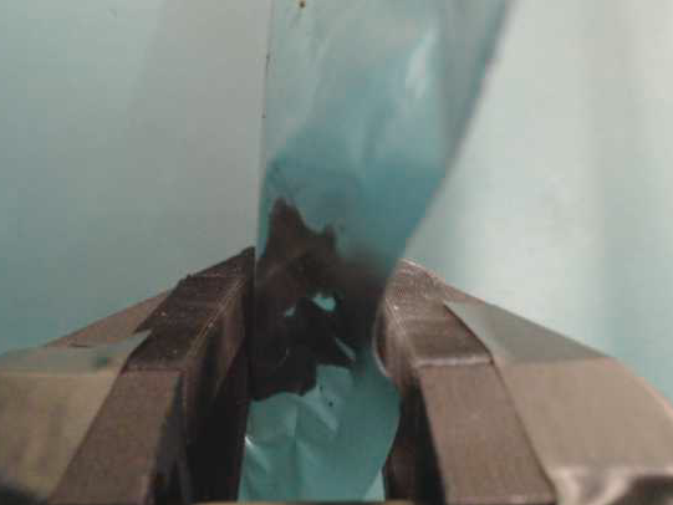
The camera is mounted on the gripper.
<question>What's the spatial distance between the point at column 536, row 100 and the point at column 488, row 111, in cm? Return JSON.</question>
<answer>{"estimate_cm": 1.6}</answer>
<question>How far away from the viewer does the point at column 637, row 100 sit, in cm? Return JSON.</question>
<answer>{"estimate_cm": 23.3}</answer>
<question>Please tell me the depth of the point at column 642, row 75 as seen from the camera. (in cm) Return JSON.</question>
<answer>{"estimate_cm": 24.0}</answer>
<question>What's the depth of the point at column 488, row 111 in this frame, in cm? Return JSON.</question>
<answer>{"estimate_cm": 22.1}</answer>
<question>Find the real distance, not the image one, between the point at column 151, row 209 and the point at column 642, row 235. (in cm) Return JSON.</question>
<answer>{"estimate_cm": 12.5}</answer>
<question>Say how far the point at column 637, row 100 is from the point at column 447, row 169. (in cm) Return JSON.</question>
<answer>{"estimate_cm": 6.9}</answer>
